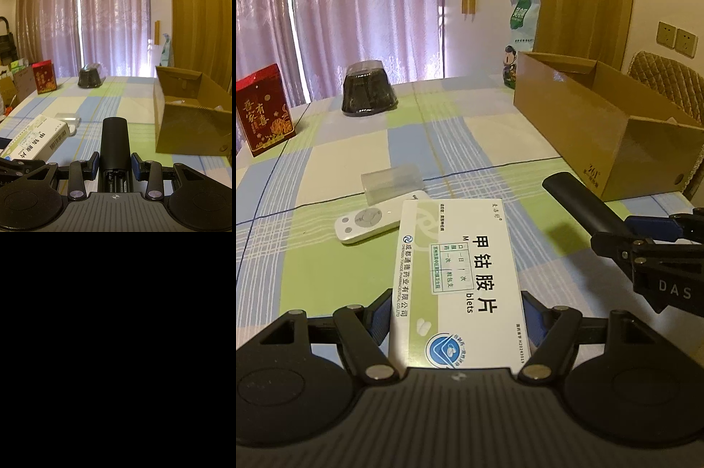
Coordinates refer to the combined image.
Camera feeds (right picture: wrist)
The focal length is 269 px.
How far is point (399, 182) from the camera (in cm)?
32.7
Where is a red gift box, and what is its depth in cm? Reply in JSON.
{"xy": [263, 110], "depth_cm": 37.5}
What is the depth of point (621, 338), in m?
0.070
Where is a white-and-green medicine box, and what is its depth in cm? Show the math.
Pixel: (456, 284)
Edges: (394, 282), (519, 286)
Span in the image = √((519 − 394)² + (286 − 282)²) = 125 px
True span ≈ 6.7 cm
Depth = focal length × true span / span in the image = 269 × 6.7 / 125 = 14.4 cm
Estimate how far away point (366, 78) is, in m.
0.468
